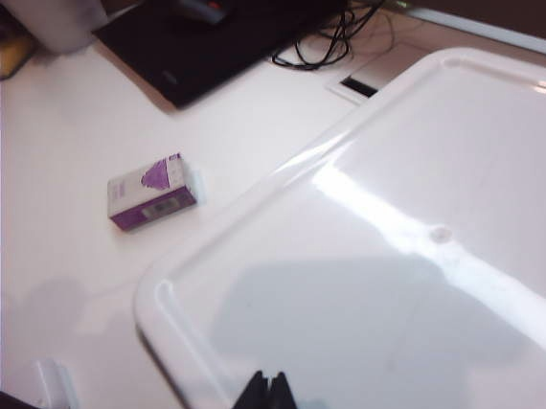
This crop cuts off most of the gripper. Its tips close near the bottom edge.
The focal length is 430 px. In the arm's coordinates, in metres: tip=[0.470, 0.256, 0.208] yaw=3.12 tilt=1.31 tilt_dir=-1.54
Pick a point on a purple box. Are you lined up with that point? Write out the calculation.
Purple box: pixel (155, 192)
Where the gripper would land, going straight down: below the image
Error right in the image ≈ -0.171 m
Error up in the image ≈ 0.249 m
Image right, in the arm's axes = (cos(yaw), sin(yaw)) = (cos(3.12), sin(3.12)) = (-1.000, 0.022)
Image up, in the arm's axes = (-sin(yaw), cos(yaw)) = (-0.022, -1.000)
Move = error right × image right + error up × image up = -0.171 × (-1.000, 0.022) + 0.249 × (-0.022, -1.000) = (0.166, -0.253) m
Target = tip + move = (0.470, 0.256) + (0.166, -0.253) = (0.636, 0.003) m
Length of the move = √(0.166² + (-0.253)²) = 0.303 m
Lined up (within 0.02 m)? 0.303 ≥ 0.02, so no
